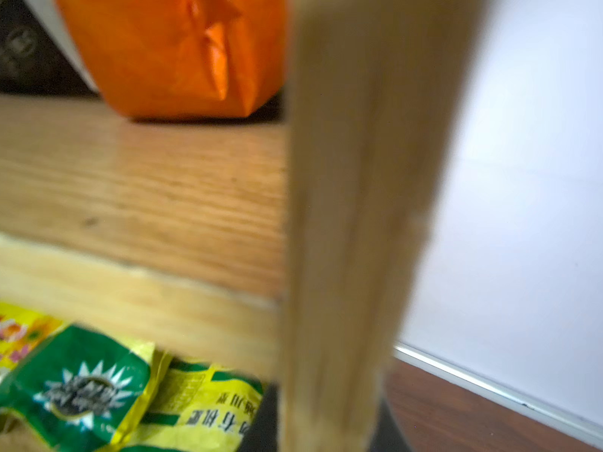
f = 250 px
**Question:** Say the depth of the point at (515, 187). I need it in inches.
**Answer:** 11.0 in

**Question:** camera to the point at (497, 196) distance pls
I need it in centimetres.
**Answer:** 29.2 cm

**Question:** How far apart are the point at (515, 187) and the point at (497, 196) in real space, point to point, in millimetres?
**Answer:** 18 mm

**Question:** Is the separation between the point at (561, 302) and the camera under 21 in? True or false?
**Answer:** True

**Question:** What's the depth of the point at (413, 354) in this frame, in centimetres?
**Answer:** 41.1 cm

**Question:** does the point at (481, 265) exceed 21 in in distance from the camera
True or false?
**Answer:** False

